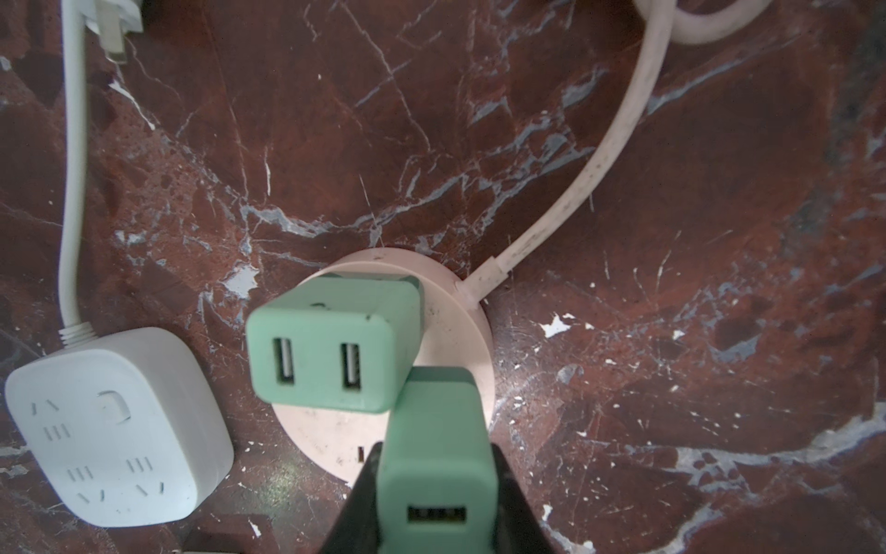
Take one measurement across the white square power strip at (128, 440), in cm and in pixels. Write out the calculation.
Real size ≈ 9.8 cm
Edges: (84, 344), (165, 522)
Apparent size = √((165 − 84)² + (522 − 344)²) = 196 px
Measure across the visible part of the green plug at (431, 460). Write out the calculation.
Real size ≈ 2.4 cm
Edges: (380, 460), (493, 460)
Apparent size = 493 − 380 = 113 px
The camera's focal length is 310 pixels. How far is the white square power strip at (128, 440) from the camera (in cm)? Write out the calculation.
Depth = focal length × real size ÷ apparent size = 310 × 9.8 ÷ 196 = 15.5 cm
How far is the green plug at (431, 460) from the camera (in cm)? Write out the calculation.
Depth = focal length × real size ÷ apparent size = 310 × 2.4 ÷ 113 = 6.6 cm
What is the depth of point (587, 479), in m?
0.160
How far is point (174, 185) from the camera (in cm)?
15.5
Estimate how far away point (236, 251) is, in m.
0.158
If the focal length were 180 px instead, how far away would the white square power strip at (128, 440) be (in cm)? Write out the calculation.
Depth = focal length × real size ÷ apparent size = 180 × 9.8 ÷ 196 = 9.0 cm
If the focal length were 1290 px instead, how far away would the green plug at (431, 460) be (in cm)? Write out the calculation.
Depth = focal length × real size ÷ apparent size = 1290 × 2.4 ÷ 113 = 27.4 cm
